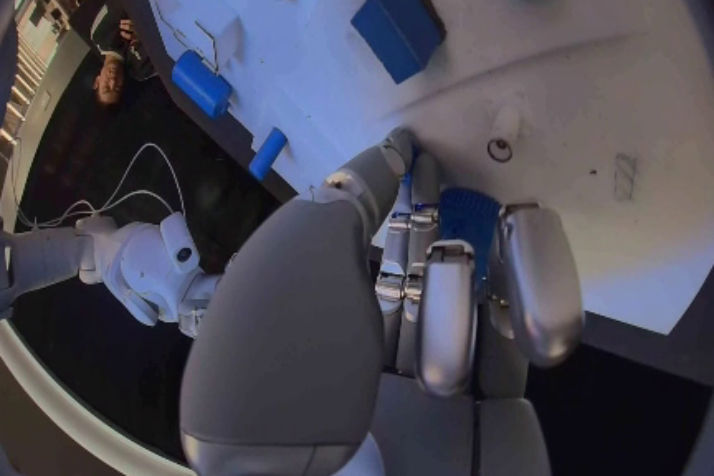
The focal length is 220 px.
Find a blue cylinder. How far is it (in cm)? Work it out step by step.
Pixel: (263, 161)
Endpoints: (254, 175), (281, 132)
Span in the image = sqrt((281 - 254)^2 + (175 - 132)^2) = 51 px
Real span ≈ 3.7 cm
Distance = focal length * real span / span in the image = 220 * 3.7 / 51 = 16.0 cm
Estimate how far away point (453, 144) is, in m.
0.096
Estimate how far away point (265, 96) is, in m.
0.164
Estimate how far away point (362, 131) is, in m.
0.131
